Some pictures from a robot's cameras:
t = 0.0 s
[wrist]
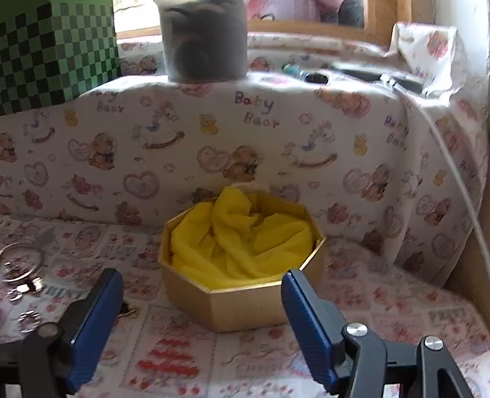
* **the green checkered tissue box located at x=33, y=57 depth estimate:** 0.167 metres
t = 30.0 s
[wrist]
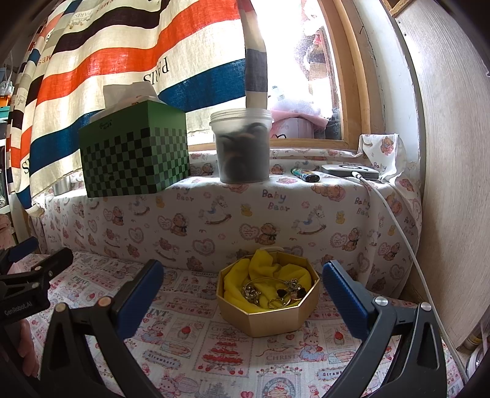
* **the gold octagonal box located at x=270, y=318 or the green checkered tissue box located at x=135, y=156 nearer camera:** the gold octagonal box
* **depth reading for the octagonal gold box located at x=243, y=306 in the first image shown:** 0.165 metres
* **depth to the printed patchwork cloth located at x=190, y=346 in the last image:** 0.151 metres
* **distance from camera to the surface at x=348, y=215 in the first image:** 0.270 metres
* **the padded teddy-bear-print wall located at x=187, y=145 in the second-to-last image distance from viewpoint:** 0.239 metres
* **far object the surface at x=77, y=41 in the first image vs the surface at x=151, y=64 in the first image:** the surface at x=151, y=64 in the first image
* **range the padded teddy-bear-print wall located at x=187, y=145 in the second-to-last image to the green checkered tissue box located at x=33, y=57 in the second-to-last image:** 0.161 metres
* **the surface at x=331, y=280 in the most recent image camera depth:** 0.091 metres
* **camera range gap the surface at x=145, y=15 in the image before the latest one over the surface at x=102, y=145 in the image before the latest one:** 0.065 metres
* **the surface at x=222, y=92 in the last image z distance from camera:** 0.258 metres
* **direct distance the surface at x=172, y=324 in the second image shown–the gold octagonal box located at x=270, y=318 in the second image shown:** 0.117 metres
